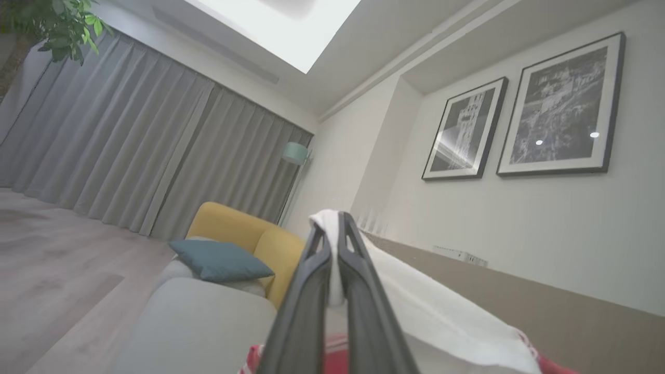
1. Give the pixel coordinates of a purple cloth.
I don't see any purple cloth in this image.
2. Locate the yellow chair and estimate the distance from the camera (feet).
(x=234, y=226), 8 feet
